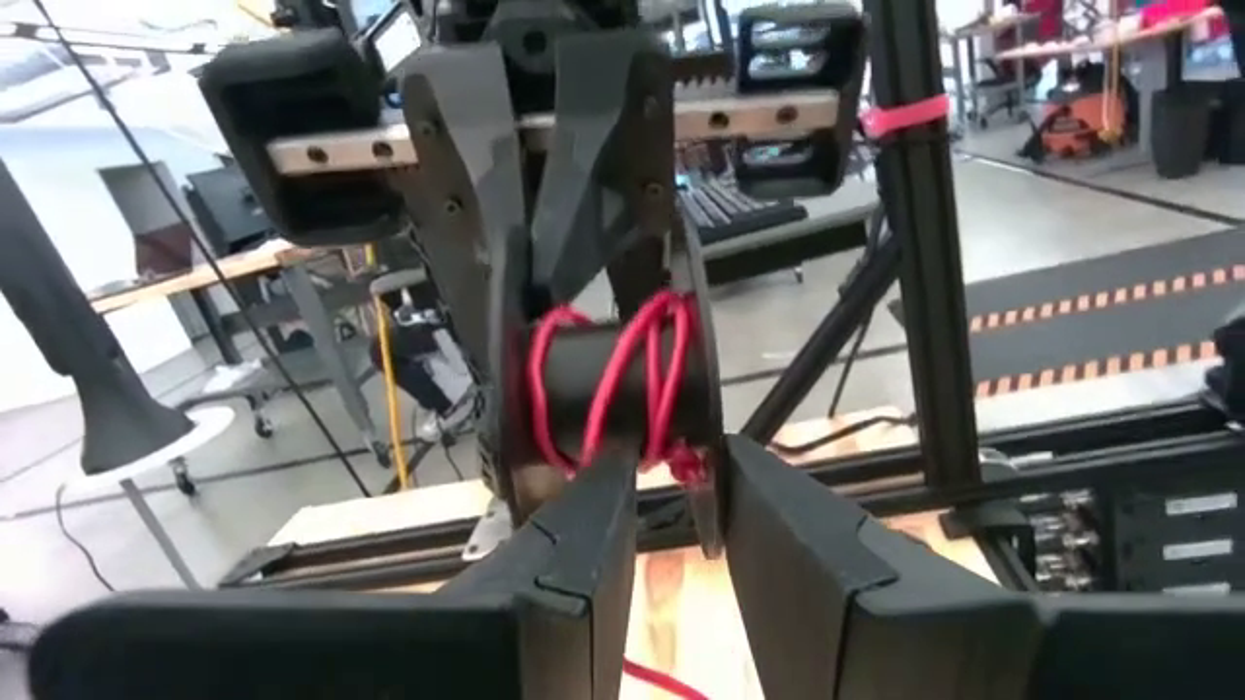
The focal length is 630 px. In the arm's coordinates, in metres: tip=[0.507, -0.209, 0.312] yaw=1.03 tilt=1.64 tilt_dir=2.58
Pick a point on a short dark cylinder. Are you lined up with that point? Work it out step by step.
Short dark cylinder: pixel (631, 405)
Where the gripper would land if lowered straight down: (685, 465)
Error right in the picture ≈ -0.007 m
Error up in the picture ≈ 0.005 m
Picture right, in the arm's axes = (cos(yaw), sin(yaw)) = (cos(1.03), sin(1.03)) = (0.515, 0.857)
Picture up, in the arm's axes = (-sin(yaw), cos(yaw)) = (-0.857, 0.515)
Move = error right × picture right + error up × picture up = -0.007 × (0.515, 0.857) + 0.005 × (-0.857, 0.515) = (-0.008, -0.003) m
Goal = tip + move = (0.507, -0.209) + (-0.008, -0.003) = (0.499, -0.212) m
Distance to move = √((-0.008)² + (-0.003)²) = 0.009 m
Lined up (within 0.02 m)? 0.009 < 0.02, so yes
